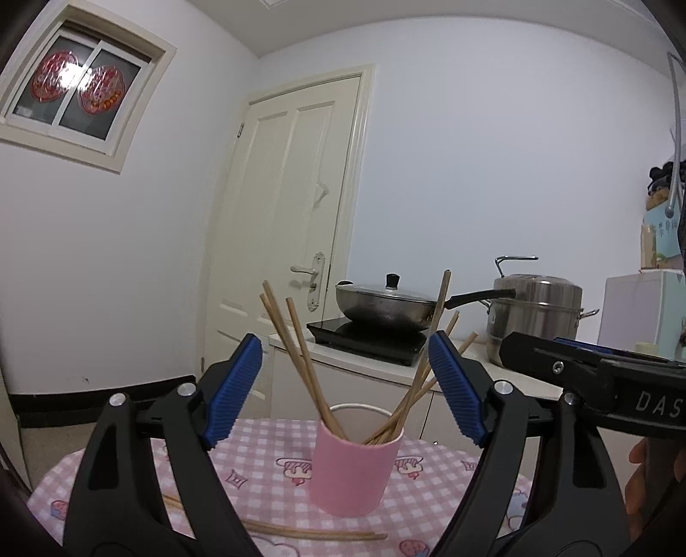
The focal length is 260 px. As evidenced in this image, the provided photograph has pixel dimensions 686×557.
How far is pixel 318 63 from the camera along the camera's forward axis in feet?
4.26

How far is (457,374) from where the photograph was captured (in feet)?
0.29

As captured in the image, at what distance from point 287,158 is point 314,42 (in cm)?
99.5

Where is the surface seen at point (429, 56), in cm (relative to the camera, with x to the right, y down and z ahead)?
(43.4, -108.1, 101.3)

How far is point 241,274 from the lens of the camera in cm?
133.5

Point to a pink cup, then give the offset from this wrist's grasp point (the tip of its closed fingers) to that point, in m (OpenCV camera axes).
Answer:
[354, 476], offset (0.007, 0.147, 0.046)

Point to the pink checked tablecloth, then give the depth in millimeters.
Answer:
(266, 450), 271 millimeters

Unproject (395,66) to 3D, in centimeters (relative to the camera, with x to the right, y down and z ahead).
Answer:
(25.9, -104.0, 108.7)

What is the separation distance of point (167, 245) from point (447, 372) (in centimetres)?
156.3

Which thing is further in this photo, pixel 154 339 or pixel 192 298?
pixel 192 298

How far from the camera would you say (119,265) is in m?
0.99

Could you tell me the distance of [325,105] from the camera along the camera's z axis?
1.23m

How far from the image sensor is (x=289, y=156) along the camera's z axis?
1.28 metres

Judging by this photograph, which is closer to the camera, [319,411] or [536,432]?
[536,432]

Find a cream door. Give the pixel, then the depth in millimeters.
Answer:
(296, 240), 1203 millimeters

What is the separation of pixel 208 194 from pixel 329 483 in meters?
1.66

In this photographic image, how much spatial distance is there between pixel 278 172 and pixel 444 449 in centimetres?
134.6

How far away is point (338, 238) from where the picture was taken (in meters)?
1.10

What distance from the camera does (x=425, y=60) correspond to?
3.347 feet

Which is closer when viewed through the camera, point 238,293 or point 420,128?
point 420,128
